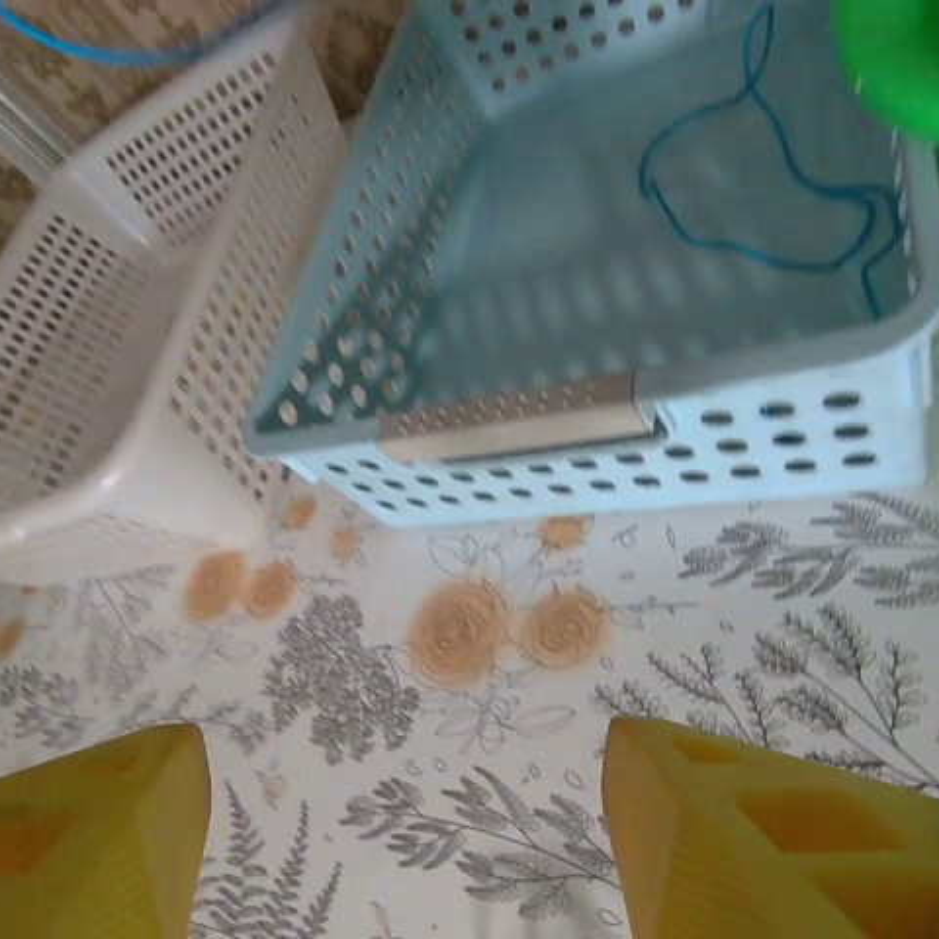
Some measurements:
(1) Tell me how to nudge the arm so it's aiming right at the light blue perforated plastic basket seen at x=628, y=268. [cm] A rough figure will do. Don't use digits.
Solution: ten centimetres to the right, then one centimetre up
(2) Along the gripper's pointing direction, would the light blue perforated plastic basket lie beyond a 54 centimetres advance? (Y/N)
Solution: N
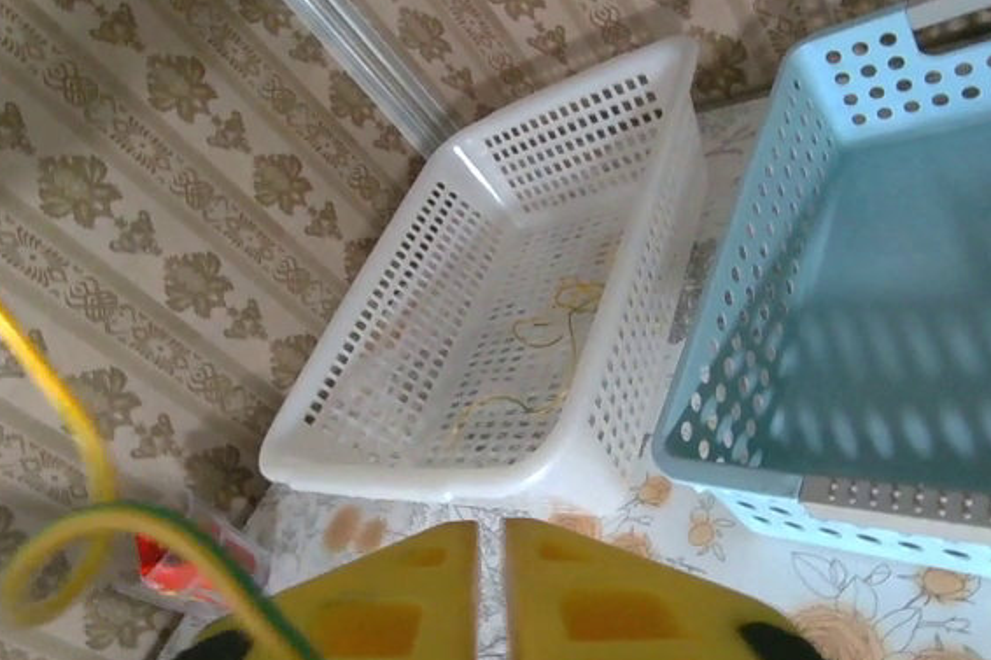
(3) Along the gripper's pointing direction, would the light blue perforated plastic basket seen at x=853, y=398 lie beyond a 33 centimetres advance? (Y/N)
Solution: N
